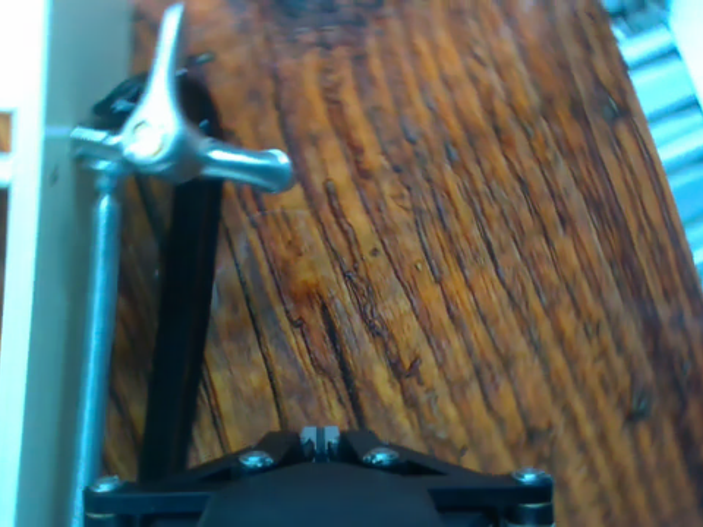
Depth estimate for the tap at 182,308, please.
41.7 centimetres
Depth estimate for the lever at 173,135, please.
27.1 centimetres
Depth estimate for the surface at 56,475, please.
32.4 centimetres
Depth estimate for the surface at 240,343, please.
45.8 centimetres
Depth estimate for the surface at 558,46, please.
47.7 centimetres
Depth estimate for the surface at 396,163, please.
46.6 centimetres
